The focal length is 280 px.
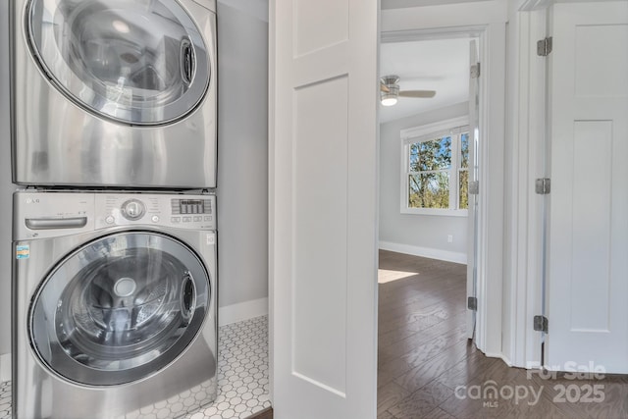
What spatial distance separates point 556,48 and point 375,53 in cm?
130

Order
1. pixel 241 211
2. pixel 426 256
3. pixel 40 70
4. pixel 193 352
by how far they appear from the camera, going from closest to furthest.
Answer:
pixel 40 70
pixel 193 352
pixel 241 211
pixel 426 256

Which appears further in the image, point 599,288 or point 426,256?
point 426,256

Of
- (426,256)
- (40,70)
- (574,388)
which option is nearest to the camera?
(40,70)

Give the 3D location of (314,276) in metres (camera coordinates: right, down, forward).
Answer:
(0.00, 0.27, 1.14)

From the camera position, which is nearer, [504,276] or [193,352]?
[193,352]

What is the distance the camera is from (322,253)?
1.12m

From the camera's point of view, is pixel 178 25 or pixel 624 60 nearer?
pixel 178 25

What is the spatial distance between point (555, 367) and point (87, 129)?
2.55 metres

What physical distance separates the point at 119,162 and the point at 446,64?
3.37 metres

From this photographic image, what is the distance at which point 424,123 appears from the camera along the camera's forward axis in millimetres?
4820

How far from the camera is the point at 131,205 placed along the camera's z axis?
3.54 ft

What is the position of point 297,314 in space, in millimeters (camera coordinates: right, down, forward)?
(-69, 447, 1195)

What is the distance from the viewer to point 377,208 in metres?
0.99

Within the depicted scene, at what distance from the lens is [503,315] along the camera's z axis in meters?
1.73

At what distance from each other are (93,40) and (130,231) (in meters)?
0.73

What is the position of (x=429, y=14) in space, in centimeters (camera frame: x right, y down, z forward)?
(73, -123, 177)

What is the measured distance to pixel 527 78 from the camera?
1.62 m

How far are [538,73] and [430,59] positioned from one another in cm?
165

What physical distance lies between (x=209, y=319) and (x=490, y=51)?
2178 mm

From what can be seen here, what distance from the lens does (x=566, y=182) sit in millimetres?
1538

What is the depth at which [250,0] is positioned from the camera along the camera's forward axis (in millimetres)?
2117

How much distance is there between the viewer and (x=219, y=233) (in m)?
2.01
